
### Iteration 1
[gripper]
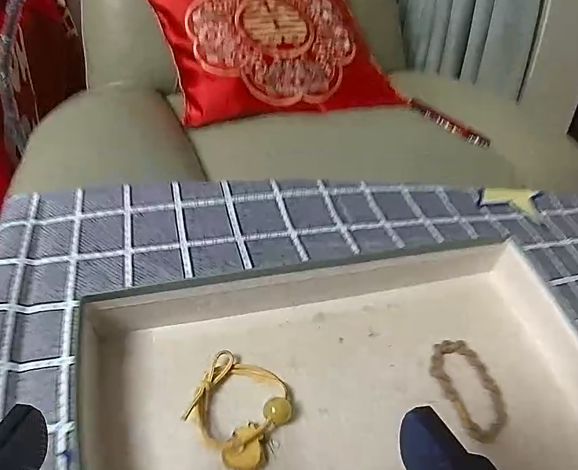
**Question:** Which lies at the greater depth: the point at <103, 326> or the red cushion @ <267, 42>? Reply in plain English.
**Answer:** The more distant is the red cushion @ <267, 42>.

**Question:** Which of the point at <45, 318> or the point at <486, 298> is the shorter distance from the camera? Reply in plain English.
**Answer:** the point at <45, 318>

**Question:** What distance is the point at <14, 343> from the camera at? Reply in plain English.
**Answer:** It's 0.206 meters away.

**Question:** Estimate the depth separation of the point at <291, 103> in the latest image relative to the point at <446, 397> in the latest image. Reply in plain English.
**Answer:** About 0.478 meters further away.


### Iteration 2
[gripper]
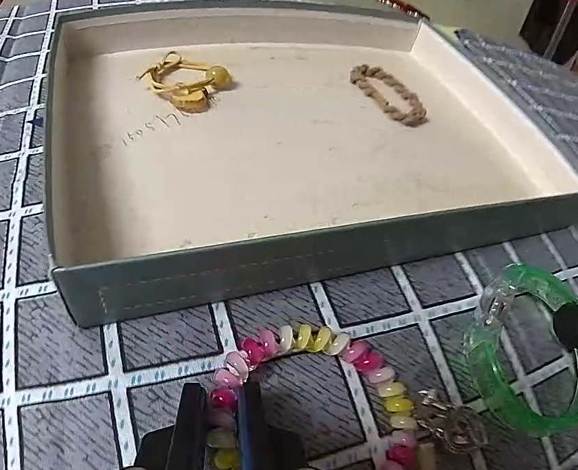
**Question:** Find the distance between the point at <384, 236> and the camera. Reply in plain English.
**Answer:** Its depth is about 0.153 meters.


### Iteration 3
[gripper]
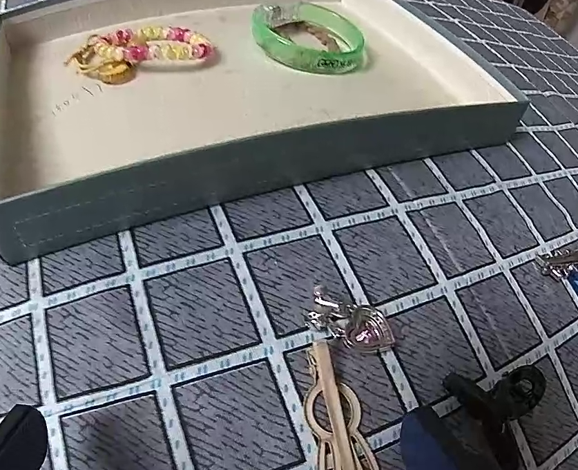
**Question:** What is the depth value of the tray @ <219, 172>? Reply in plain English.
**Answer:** That's 0.160 meters.

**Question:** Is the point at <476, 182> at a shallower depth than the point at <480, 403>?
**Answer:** no


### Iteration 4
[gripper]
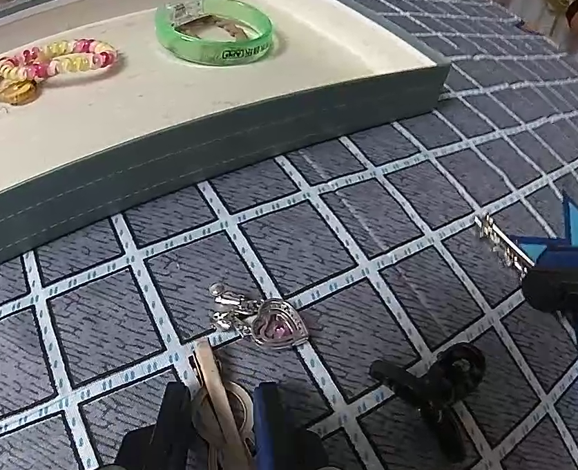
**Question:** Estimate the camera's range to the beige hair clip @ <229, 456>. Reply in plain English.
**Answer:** Its depth is about 0.112 meters.

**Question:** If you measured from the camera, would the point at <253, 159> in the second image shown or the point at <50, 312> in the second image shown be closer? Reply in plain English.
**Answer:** Closer: the point at <50, 312> in the second image shown

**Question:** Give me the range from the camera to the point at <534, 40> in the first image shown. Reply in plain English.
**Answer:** Close to 0.845 meters.


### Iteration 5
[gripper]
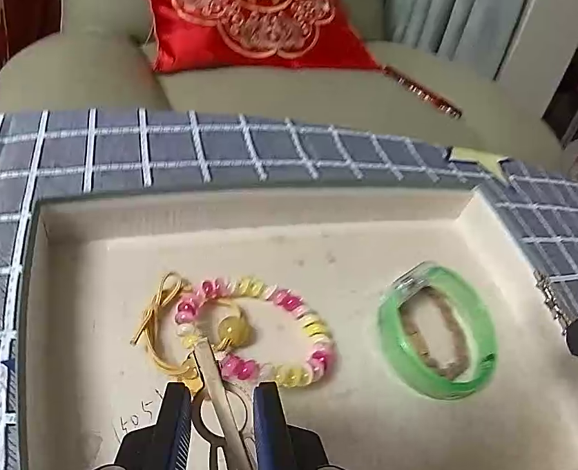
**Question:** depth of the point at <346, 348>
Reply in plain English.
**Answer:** Around 0.204 meters.


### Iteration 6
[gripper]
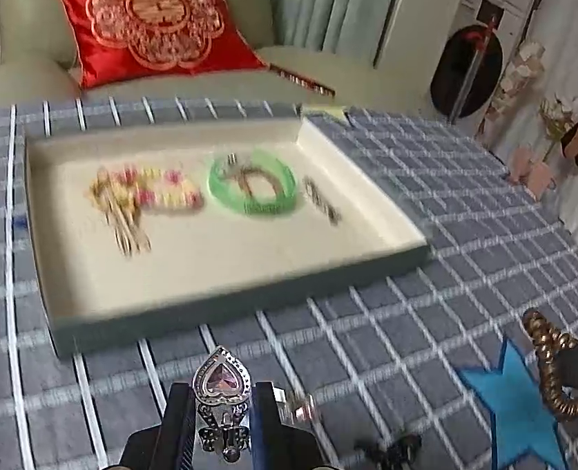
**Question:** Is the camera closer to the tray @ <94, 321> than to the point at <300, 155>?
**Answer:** yes

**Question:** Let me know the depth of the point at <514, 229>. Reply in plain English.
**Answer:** 0.485 meters, roughly.

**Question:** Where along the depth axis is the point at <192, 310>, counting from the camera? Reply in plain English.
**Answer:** 0.234 meters from the camera.

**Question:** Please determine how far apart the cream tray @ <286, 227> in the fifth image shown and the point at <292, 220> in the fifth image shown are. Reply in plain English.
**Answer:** approx 0.005 meters

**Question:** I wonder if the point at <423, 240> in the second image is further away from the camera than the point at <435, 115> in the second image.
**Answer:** no

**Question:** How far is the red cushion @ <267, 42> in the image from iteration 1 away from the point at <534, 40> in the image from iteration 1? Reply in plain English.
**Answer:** Somewhere around 0.679 meters.

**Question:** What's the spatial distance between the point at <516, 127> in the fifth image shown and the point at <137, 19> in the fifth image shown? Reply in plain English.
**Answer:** Best guess: 0.755 meters.

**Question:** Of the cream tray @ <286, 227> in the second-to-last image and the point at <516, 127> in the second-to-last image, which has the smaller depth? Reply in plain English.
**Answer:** That would be the cream tray @ <286, 227> in the second-to-last image.

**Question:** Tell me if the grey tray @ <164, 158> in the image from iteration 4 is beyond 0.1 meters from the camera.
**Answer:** yes

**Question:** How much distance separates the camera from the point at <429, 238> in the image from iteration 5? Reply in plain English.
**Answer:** 0.286 meters, roughly.

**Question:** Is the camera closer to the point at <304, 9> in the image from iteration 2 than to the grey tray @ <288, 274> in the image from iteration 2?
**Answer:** no

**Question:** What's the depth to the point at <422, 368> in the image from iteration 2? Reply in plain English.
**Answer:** Depth: 0.151 meters.

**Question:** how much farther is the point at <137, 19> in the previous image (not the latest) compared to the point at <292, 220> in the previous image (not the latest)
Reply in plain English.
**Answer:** About 0.490 meters further away.

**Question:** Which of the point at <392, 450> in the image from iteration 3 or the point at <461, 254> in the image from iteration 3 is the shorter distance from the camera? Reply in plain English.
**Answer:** The point at <392, 450> in the image from iteration 3.

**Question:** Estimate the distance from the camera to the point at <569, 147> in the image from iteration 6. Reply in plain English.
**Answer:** It's about 1.731 meters away.

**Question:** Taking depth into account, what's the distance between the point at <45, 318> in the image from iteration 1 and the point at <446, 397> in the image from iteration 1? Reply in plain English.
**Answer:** The distance is about 0.242 meters.

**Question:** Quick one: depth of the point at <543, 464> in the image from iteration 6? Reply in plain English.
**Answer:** The camera is 0.237 meters from the point at <543, 464> in the image from iteration 6.

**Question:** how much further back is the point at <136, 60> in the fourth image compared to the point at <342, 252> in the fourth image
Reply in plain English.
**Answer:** Just about 0.068 meters.

